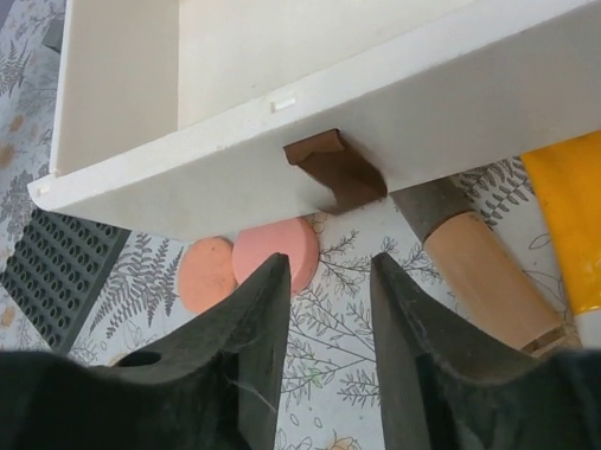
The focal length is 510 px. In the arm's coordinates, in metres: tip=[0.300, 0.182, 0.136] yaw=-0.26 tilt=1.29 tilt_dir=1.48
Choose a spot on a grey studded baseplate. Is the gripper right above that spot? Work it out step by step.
Grey studded baseplate: pixel (59, 263)
Going straight down, the gripper lands at: (466, 318)
Error right in the image ~ -0.334 m
Error up in the image ~ 0.068 m
Image right, in the arm's axes = (cos(yaw), sin(yaw)) = (cos(-0.26), sin(-0.26)) = (0.966, -0.257)
Image up, in the arm's axes = (-sin(yaw), cos(yaw)) = (0.257, 0.966)
Move = error right * image right + error up * image up = -0.334 * (0.966, -0.257) + 0.068 * (0.257, 0.966) = (-0.305, 0.152) m
Target = tip + move = (0.300, 0.182) + (-0.305, 0.152) = (-0.005, 0.334) m
Length of the move = sqrt((-0.305)**2 + 0.152**2) = 0.341 m
Lined up (within 0.02 m)? 0.341 >= 0.02, so no
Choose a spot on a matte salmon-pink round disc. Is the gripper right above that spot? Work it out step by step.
Matte salmon-pink round disc: pixel (287, 237)
Going straight down, the gripper lands at: (466, 318)
Error right in the image ~ -0.098 m
Error up in the image ~ 0.053 m
Image right, in the arm's axes = (cos(yaw), sin(yaw)) = (cos(-0.26), sin(-0.26)) = (0.966, -0.257)
Image up, in the arm's axes = (-sin(yaw), cos(yaw)) = (0.257, 0.966)
Move = error right * image right + error up * image up = -0.098 * (0.966, -0.257) + 0.053 * (0.257, 0.966) = (-0.081, 0.076) m
Target = tip + move = (0.300, 0.182) + (-0.081, 0.076) = (0.219, 0.258) m
Length of the move = sqrt((-0.081)**2 + 0.076**2) = 0.111 m
Lined up (within 0.02 m)? 0.111 >= 0.02, so no
